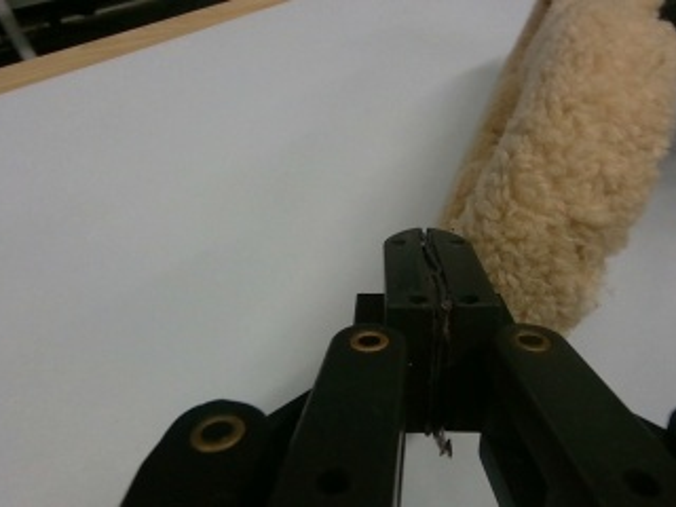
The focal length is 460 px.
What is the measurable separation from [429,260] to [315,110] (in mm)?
235

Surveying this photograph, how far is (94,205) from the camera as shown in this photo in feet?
0.84

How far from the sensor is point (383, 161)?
27.0 cm

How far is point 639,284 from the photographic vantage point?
0.658ft

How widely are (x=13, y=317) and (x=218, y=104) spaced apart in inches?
7.02

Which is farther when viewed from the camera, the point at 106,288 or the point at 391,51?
the point at 391,51

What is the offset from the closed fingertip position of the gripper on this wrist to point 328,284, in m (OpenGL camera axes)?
(-0.024, -0.012, -0.102)

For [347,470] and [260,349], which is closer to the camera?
[347,470]

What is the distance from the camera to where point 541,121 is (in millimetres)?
145

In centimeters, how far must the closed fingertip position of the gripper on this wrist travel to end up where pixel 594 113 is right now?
8.6

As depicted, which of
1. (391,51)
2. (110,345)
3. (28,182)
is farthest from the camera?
(391,51)

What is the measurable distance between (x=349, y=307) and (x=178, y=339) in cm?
7.3

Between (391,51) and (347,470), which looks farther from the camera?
(391,51)

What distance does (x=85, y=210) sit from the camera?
25.4 cm

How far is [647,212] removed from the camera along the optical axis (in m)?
0.23

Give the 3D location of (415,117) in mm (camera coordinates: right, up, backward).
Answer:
(51, 90, -299)

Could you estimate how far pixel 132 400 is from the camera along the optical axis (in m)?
0.18

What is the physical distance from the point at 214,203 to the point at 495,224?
6.36 inches

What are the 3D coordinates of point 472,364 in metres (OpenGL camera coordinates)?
(0.024, -0.020, -0.079)

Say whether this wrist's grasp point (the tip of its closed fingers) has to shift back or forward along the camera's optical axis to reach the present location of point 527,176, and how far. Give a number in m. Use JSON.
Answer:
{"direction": "forward", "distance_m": 0.027}

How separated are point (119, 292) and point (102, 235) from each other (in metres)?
0.04

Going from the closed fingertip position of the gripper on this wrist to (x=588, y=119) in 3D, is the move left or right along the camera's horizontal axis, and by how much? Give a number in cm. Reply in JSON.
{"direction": "right", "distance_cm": 6.1}

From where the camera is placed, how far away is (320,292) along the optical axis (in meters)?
0.21

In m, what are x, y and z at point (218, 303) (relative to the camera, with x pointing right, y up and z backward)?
(-0.052, -0.022, -0.209)

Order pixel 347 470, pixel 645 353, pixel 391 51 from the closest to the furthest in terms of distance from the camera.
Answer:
pixel 347 470
pixel 645 353
pixel 391 51

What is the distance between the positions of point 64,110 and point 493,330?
33.7cm

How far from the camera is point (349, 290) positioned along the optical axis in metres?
0.21
